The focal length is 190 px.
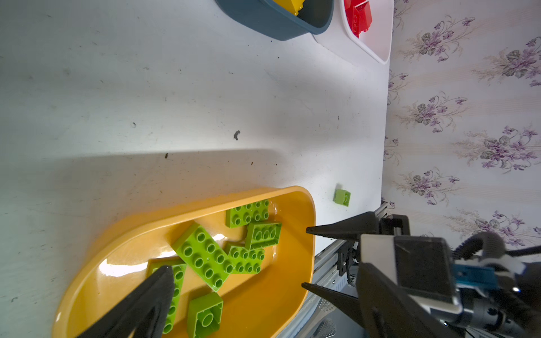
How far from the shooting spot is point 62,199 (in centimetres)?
13.9

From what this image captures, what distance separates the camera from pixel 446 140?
617 mm

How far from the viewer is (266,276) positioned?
0.287 meters

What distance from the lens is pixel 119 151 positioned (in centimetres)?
15.9

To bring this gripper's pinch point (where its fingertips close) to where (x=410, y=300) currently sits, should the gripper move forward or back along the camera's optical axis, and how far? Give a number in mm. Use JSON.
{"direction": "back", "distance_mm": 27}

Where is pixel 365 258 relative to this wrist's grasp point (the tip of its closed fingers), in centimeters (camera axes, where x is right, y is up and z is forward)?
(6.9, -1.0, 3.8)

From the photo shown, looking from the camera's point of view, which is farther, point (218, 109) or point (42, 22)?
point (218, 109)

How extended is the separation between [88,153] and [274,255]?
0.258 m

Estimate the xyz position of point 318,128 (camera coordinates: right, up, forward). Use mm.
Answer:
(97, 69, 361)

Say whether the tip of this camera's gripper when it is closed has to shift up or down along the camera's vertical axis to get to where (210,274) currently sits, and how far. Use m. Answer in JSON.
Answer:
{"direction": "down", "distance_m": 0.057}

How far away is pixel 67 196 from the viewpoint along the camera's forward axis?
0.460ft

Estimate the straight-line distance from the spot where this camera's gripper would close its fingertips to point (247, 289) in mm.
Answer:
202

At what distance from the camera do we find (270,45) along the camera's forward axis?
26.3 centimetres

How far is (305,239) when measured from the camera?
270 mm

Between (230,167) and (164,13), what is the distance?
154 millimetres

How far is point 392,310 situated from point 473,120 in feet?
2.571

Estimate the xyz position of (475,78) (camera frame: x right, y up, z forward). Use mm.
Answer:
(614, 244, 558)

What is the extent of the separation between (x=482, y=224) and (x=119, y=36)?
927 mm

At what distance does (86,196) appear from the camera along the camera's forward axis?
5.80 inches

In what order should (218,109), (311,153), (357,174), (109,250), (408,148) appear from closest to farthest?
1. (109,250)
2. (218,109)
3. (311,153)
4. (357,174)
5. (408,148)

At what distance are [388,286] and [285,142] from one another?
0.789 ft

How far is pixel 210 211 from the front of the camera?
0.488 feet

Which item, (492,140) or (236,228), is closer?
(236,228)

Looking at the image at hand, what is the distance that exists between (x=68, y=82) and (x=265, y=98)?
19.3cm

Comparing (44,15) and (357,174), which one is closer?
(44,15)

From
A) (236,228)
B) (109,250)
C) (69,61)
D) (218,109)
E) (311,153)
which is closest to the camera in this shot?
(109,250)

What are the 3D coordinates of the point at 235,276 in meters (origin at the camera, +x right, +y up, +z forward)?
(-0.043, -0.139, 0.256)
